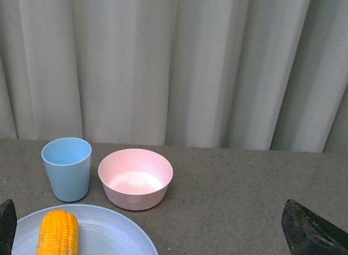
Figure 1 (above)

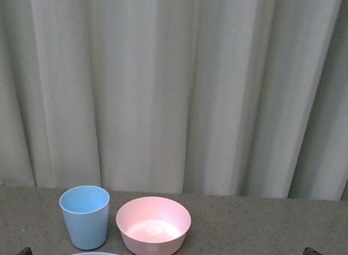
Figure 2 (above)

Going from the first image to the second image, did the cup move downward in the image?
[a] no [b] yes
b
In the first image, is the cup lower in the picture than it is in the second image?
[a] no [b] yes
a
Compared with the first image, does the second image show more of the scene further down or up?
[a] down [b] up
b
